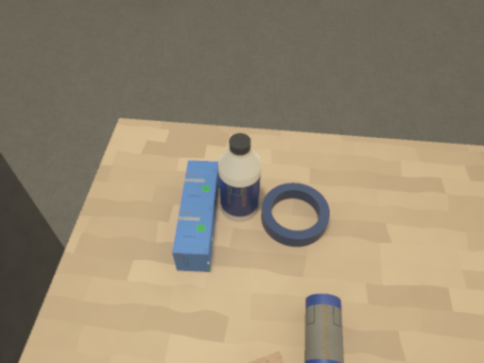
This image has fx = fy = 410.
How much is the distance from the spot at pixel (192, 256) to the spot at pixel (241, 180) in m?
~0.125 m.

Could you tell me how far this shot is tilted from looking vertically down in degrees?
~38°.

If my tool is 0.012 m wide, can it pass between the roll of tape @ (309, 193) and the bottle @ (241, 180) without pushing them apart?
No.

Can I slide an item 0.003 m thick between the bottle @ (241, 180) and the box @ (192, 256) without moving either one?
Yes.

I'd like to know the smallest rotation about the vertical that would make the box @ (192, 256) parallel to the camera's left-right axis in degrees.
~87°.

